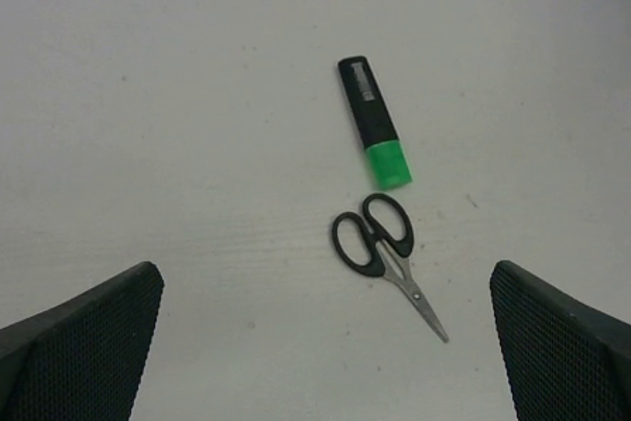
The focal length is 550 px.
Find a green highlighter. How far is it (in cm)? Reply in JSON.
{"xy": [380, 140], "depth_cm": 39.8}
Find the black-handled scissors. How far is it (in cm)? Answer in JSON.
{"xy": [377, 238], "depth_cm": 39.0}
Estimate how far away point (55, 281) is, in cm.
33.3
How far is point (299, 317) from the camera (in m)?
0.366
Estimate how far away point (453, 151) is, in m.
0.430
